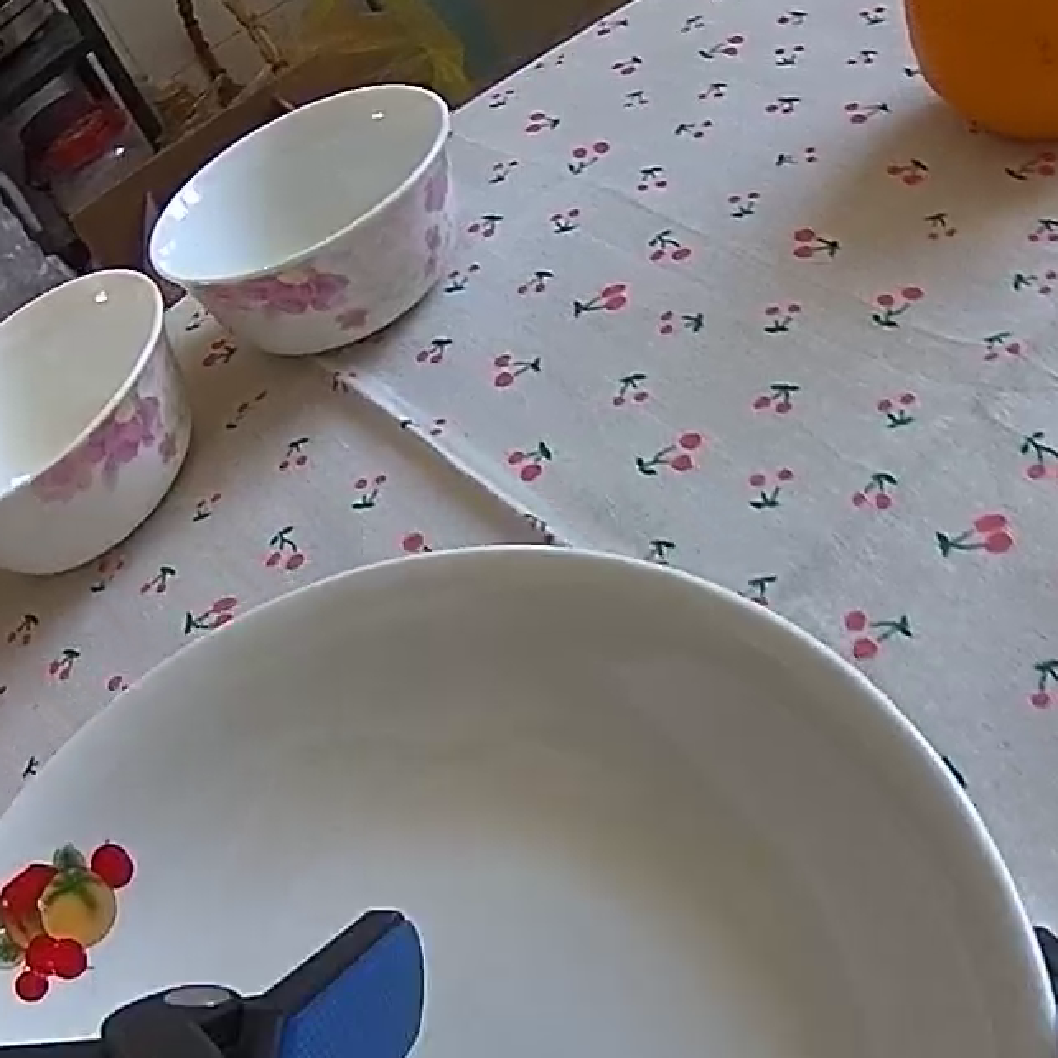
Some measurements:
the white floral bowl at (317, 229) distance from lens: 40.7 cm
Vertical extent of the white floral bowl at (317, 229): 5.3 cm
